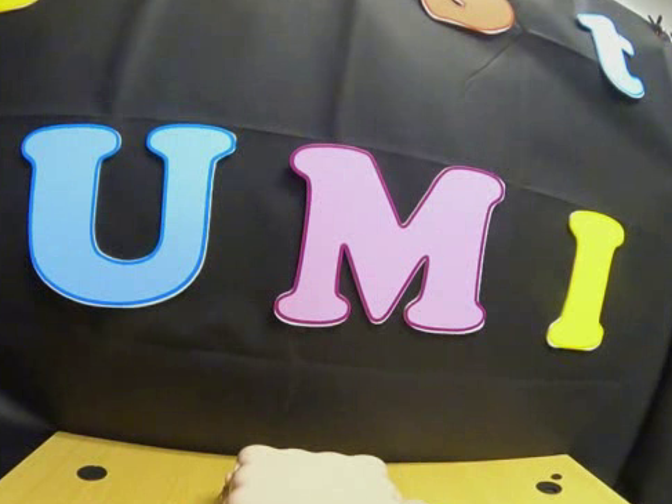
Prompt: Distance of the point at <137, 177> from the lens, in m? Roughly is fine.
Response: 0.63m

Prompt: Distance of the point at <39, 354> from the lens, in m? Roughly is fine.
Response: 0.62m

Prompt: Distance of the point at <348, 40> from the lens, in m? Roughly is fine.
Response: 0.71m

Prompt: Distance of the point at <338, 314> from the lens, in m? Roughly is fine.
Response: 0.70m

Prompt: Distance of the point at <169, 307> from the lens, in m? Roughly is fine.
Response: 0.65m

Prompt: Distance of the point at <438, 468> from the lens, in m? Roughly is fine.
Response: 0.78m

